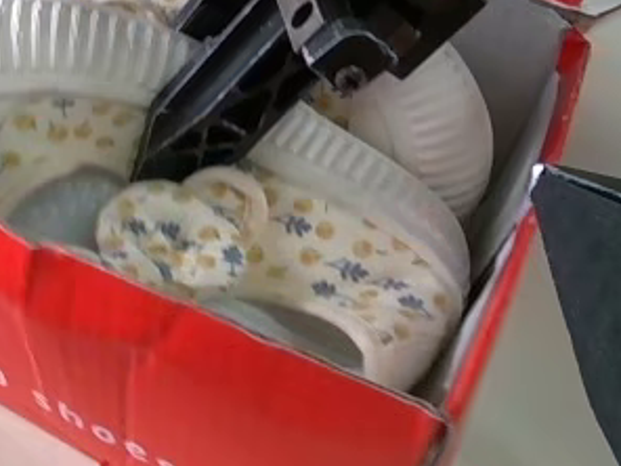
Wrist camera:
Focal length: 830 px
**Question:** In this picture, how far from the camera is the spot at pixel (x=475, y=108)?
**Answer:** Measured from the camera, the spot at pixel (x=475, y=108) is 23.9 centimetres away.

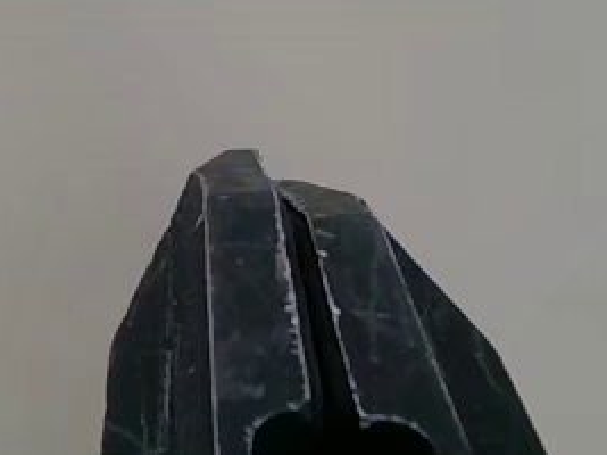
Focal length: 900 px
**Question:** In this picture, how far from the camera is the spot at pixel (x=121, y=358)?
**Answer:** Measured from the camera, the spot at pixel (x=121, y=358) is 7.3 centimetres away.

